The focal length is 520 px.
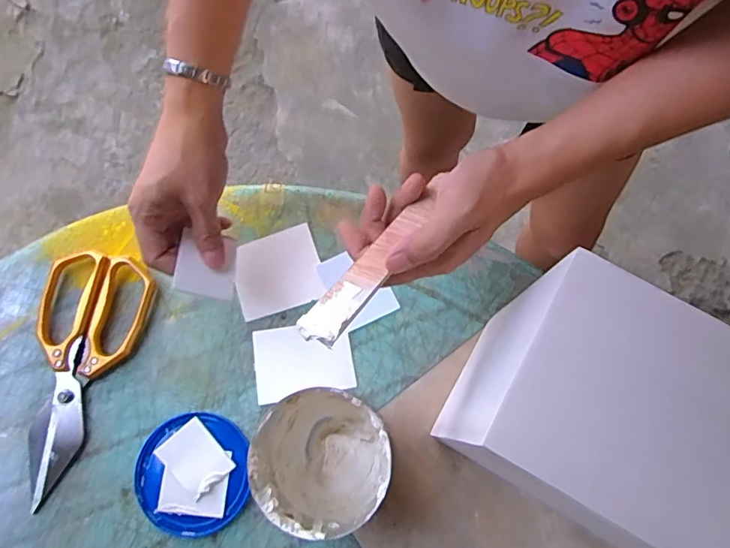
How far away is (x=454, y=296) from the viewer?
1.646 ft

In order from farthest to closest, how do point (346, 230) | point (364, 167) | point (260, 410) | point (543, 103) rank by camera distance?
point (364, 167) → point (260, 410) → point (543, 103) → point (346, 230)

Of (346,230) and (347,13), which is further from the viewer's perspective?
(347,13)

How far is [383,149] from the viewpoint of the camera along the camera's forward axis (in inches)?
50.40

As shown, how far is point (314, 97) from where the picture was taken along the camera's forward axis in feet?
4.393

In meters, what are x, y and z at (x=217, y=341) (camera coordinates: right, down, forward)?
(-0.139, 0.063, 0.487)

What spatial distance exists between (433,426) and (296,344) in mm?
146

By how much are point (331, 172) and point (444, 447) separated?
92.7cm

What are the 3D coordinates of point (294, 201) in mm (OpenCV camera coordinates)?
(-71, -73, 522)

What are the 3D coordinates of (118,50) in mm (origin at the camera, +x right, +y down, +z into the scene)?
(-654, -591, 1369)

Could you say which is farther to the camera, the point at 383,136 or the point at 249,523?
the point at 383,136

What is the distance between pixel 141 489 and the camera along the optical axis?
0.450 metres

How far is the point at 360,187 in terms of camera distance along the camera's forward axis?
1267mm

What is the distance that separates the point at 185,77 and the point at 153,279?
199mm

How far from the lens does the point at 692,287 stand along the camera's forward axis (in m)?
1.212

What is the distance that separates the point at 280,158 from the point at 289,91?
18.7cm

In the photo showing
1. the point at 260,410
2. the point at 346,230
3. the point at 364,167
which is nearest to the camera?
the point at 346,230

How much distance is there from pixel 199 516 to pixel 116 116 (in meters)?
1.166

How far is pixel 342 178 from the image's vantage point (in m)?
1.272

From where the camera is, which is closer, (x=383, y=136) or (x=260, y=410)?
(x=260, y=410)

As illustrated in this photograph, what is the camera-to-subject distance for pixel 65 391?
46.1 centimetres

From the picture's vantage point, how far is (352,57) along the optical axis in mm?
1363

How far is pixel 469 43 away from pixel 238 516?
430 mm
